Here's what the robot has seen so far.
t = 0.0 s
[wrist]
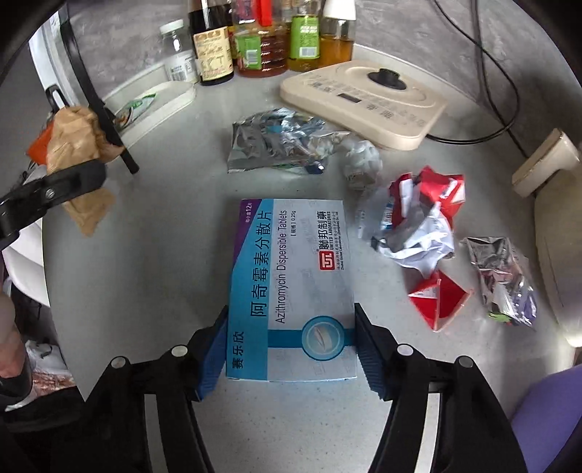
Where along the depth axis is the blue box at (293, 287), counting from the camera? about 108 millimeters
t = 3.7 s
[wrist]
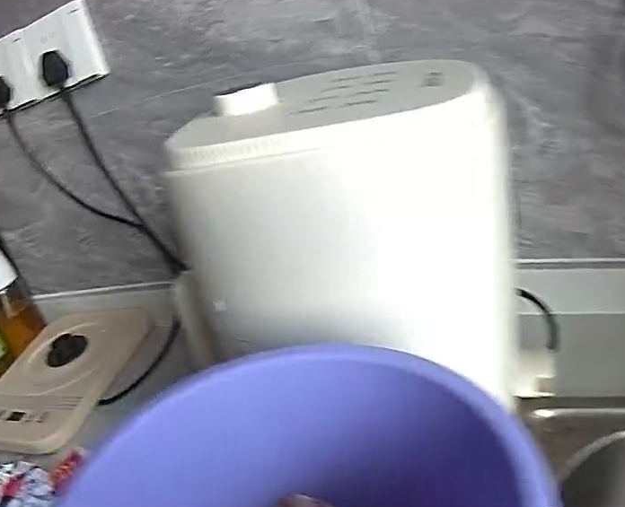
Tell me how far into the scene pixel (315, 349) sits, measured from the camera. about 251 millimeters
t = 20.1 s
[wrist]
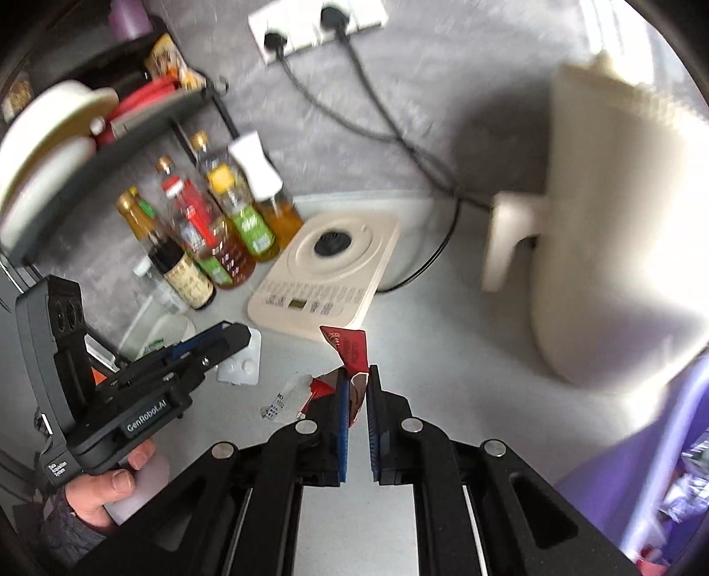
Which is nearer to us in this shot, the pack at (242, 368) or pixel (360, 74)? the pack at (242, 368)
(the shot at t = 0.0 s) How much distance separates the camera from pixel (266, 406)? about 103 millimeters
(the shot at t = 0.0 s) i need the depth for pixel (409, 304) about 128 millimeters
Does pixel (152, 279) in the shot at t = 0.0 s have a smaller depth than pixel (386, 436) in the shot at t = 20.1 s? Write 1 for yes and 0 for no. 0
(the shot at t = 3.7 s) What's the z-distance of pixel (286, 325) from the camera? about 306 millimeters
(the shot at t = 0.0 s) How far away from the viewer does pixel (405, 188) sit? about 95 millimeters
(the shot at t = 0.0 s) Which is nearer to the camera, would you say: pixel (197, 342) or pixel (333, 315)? pixel (197, 342)
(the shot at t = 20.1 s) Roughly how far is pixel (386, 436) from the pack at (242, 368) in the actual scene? about 122 millimeters
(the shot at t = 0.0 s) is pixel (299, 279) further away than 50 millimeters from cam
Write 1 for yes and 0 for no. 1
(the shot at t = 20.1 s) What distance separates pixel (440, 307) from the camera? about 299 millimeters
